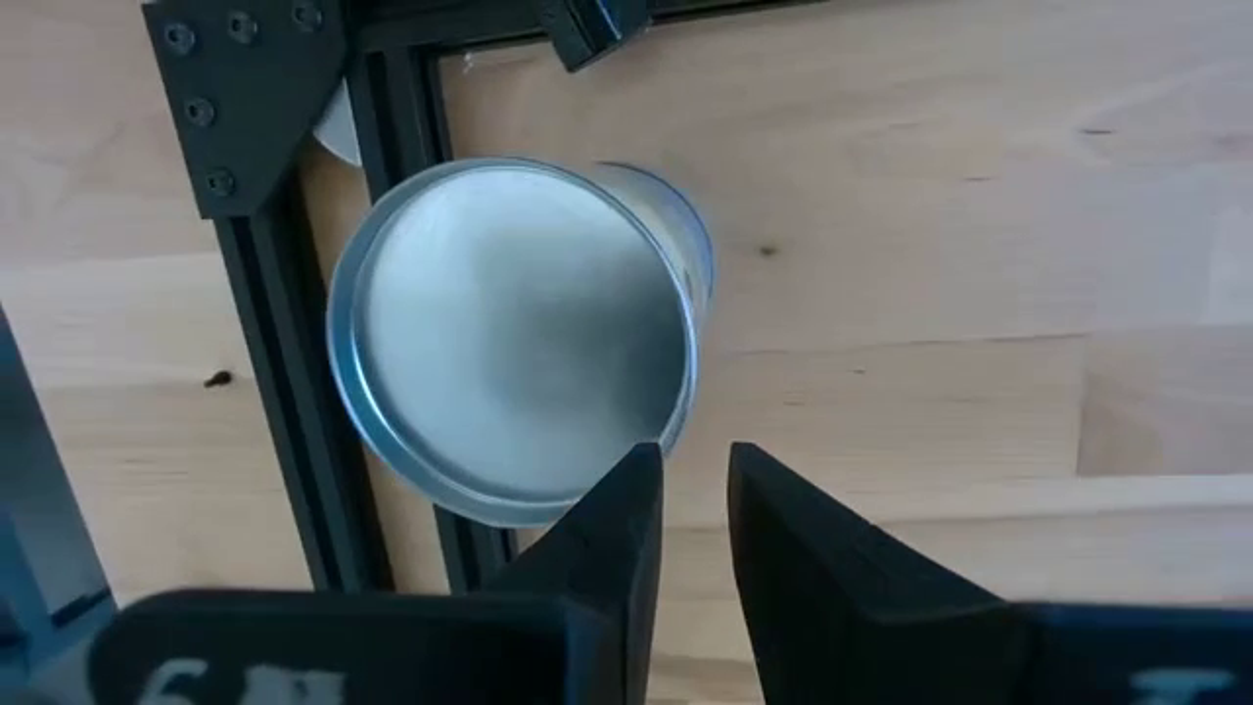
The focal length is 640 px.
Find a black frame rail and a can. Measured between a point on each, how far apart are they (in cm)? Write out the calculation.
Black frame rail: pixel (232, 46), depth ≈ 17.7 cm
Can: pixel (523, 277), depth ≈ 11.9 cm
Gap across the image ≈ 11.8 cm
Depth gap = 17.7 - 11.9 = 5.8 cm
Distance = √(gap across the image² + depth gap²) = √(11.8² + 5.8²) = 13.1 cm
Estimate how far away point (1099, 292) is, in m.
0.184
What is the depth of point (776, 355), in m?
0.204
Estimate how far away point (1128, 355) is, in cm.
18.7
